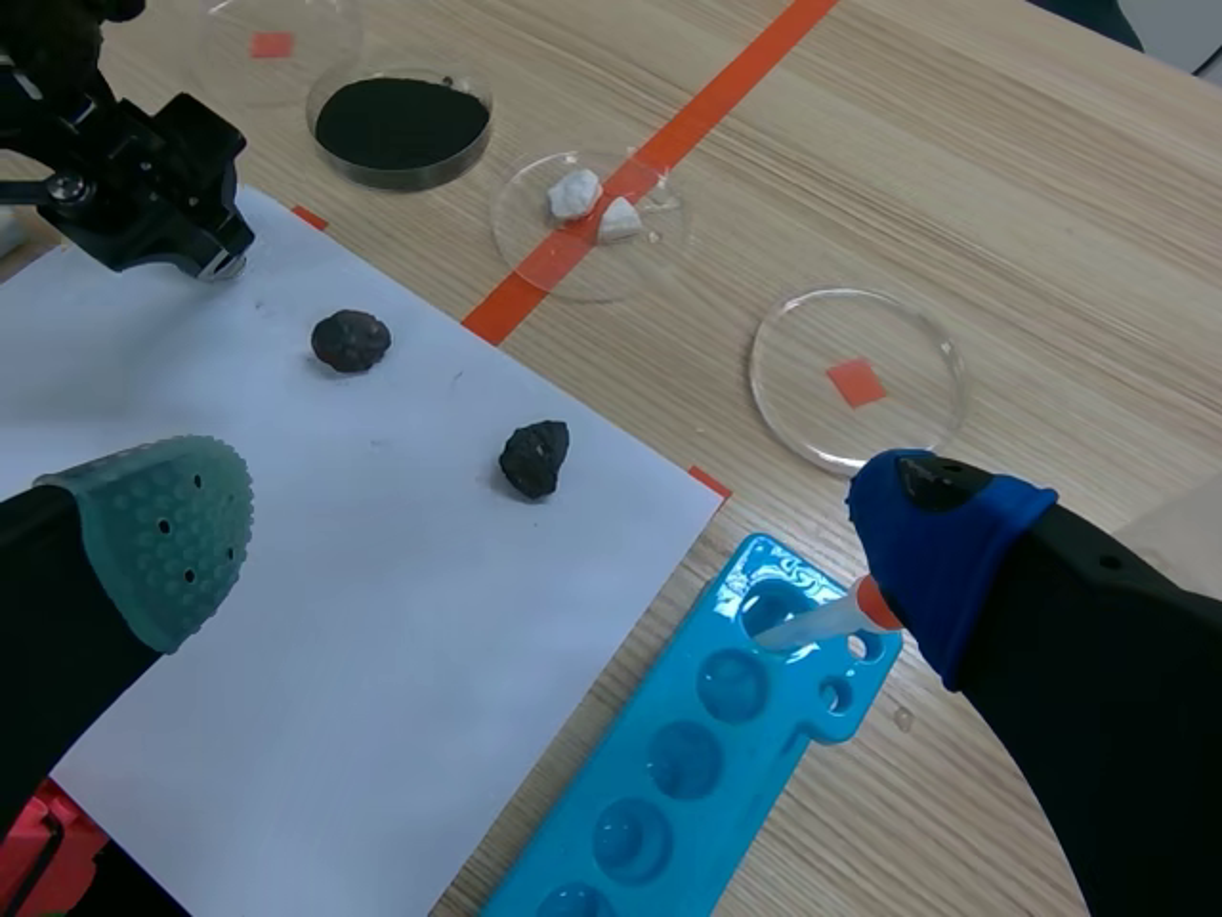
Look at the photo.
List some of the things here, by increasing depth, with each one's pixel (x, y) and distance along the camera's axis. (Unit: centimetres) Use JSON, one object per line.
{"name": "blue plastic tray", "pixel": [661, 816], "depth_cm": 17.6}
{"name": "black rock", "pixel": [533, 455], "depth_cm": 27.2}
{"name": "white paper sheet", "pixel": [449, 547], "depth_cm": 27.4}
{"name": "black rock", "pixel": [348, 341], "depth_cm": 29.0}
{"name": "clear petri dish", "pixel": [842, 377], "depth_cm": 31.8}
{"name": "white stone", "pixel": [619, 220], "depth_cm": 33.3}
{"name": "clear petri dish", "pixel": [562, 260], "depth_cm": 33.3}
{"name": "white stone", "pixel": [577, 193], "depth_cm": 33.4}
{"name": "clear petri dish", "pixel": [422, 176], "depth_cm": 34.6}
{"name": "black powder", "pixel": [382, 123], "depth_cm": 35.9}
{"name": "clear petri dish", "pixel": [245, 52], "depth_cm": 37.9}

